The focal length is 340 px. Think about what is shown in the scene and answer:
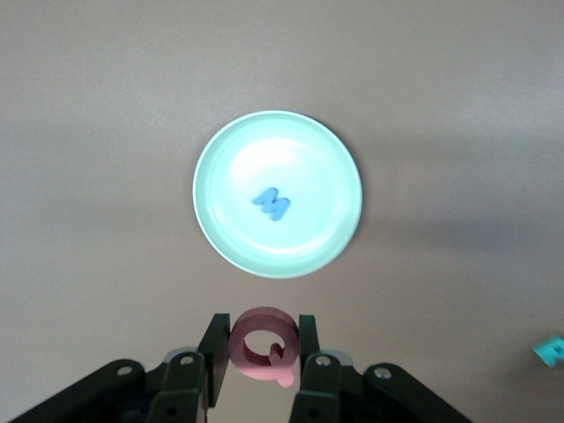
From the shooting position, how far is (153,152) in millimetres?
433

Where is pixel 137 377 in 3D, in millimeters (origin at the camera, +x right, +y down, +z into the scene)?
(-48, 53, 111)

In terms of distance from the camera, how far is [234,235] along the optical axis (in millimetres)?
437

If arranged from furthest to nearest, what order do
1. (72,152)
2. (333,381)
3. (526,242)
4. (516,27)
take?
1. (72,152)
2. (526,242)
3. (516,27)
4. (333,381)

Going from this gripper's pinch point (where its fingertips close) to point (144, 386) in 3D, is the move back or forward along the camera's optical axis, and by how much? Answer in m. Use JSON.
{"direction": "back", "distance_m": 0.052}

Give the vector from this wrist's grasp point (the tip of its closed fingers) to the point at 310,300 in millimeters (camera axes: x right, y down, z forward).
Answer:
(45, 52, 291)

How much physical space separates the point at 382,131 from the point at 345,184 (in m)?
0.074

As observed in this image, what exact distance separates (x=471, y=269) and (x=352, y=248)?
148mm

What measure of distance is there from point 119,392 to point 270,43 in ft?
1.239

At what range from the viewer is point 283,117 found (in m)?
0.384

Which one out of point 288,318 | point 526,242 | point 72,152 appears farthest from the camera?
point 72,152

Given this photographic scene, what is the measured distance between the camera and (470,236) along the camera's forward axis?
40.9 centimetres

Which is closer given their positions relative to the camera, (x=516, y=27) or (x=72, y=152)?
(x=516, y=27)

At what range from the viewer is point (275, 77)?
39.3 cm

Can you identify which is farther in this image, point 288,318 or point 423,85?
point 423,85

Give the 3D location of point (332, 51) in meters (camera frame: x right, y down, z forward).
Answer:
(0.053, -0.183, 0.379)

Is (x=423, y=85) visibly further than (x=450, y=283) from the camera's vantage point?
No

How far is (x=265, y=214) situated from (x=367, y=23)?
9.63 inches

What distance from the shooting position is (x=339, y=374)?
0.112m

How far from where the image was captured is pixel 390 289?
0.437 m

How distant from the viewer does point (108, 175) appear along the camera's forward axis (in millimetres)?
449

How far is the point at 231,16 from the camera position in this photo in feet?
1.259

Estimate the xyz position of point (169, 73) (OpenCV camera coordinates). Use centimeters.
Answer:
(-13.8, -17.0, 40.7)

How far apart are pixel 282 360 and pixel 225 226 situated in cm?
29.9

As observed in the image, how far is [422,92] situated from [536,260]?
244mm

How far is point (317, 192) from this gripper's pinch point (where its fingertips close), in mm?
269

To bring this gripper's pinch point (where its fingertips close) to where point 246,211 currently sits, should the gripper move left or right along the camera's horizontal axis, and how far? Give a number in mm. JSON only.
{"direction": "left", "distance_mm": 38}
